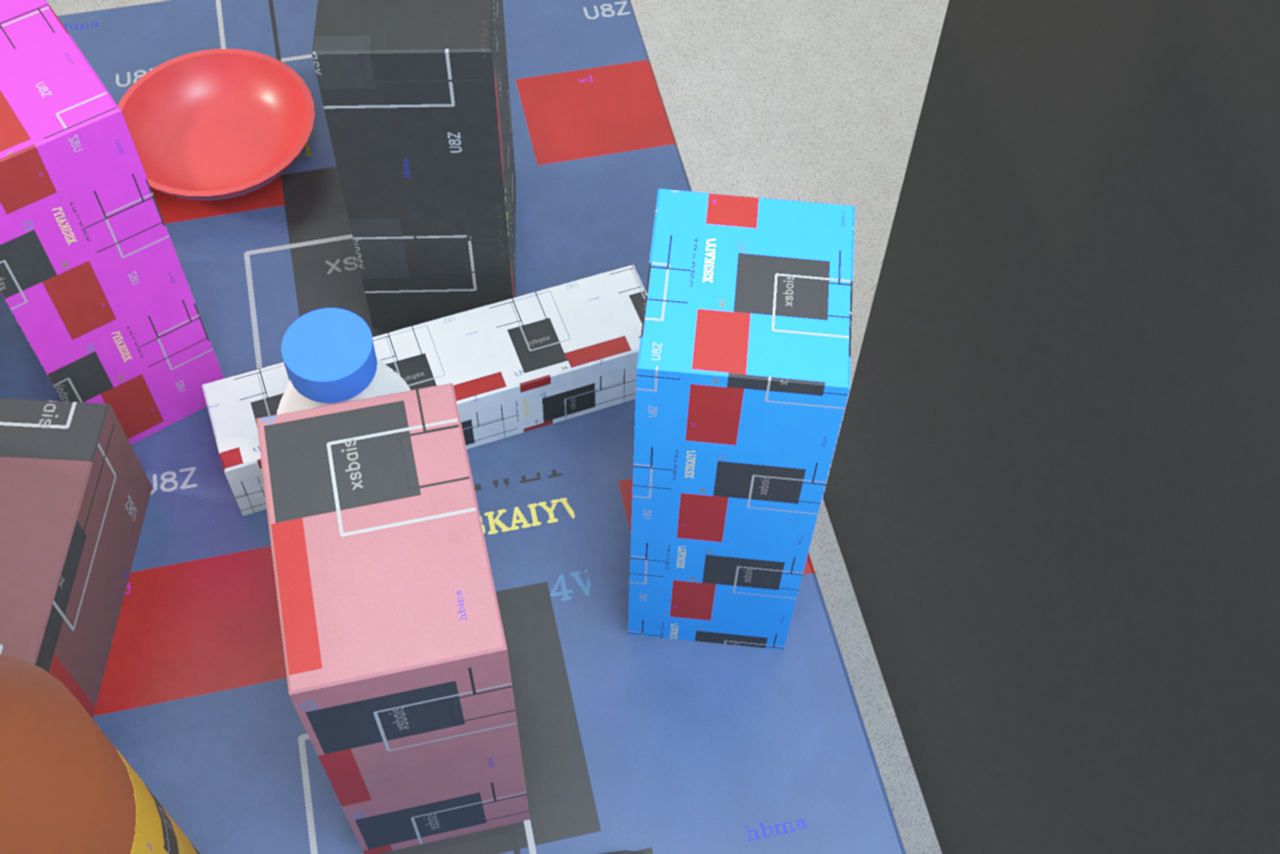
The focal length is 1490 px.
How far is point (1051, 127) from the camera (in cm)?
81.9
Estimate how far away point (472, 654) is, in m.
0.42
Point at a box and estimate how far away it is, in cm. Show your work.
Location: (736, 411)
Edge pixels: (635, 411), (838, 429)
Span in pixels = sqrt((838 - 635)**2 + (429 - 411)**2) = 204 px
Physical span ~ 6.2 cm
Distance = focal length * physical span / span in pixels = 1490 * 6.2 / 204 = 45.3 cm
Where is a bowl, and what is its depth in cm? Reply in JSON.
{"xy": [217, 122], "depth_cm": 73.2}
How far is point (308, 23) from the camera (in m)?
0.78
